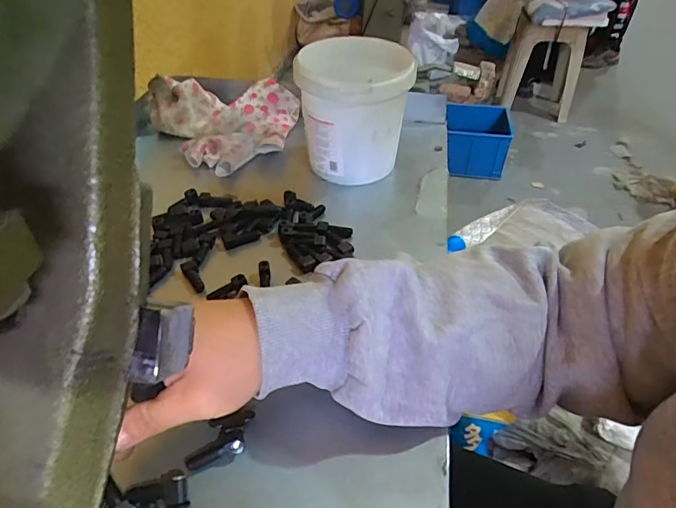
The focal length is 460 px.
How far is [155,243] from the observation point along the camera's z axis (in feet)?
1.430

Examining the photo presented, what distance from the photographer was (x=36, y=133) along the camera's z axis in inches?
4.22

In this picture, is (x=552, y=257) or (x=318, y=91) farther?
(x=318, y=91)

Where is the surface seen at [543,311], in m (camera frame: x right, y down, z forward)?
(0.132, 0.037, 0.297)

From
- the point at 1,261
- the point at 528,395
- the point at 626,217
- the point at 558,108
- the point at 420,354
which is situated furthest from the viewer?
the point at 558,108

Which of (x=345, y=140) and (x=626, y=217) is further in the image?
(x=626, y=217)

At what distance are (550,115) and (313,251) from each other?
242.3 cm

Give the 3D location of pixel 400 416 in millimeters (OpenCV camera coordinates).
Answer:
(39, 102, 290)

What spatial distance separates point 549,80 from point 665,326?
2.673 m

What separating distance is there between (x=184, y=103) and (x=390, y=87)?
29.1cm

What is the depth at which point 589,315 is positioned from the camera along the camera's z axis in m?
0.285

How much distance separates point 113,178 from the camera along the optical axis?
0.111 meters

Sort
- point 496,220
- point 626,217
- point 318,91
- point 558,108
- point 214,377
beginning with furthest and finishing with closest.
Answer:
point 558,108
point 626,217
point 496,220
point 318,91
point 214,377

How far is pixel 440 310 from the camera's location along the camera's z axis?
29.1cm

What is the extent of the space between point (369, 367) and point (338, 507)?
0.282ft

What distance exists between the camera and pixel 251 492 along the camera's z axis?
279 mm

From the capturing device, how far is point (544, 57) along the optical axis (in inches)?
92.16

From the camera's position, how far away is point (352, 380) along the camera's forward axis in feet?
0.905

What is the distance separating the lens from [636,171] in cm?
203.9

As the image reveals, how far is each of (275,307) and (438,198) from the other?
280 mm

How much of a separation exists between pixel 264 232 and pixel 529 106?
2.434 meters

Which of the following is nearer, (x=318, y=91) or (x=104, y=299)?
(x=104, y=299)

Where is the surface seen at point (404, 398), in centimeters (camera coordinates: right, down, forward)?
(4.2, 9.0, 29.0)
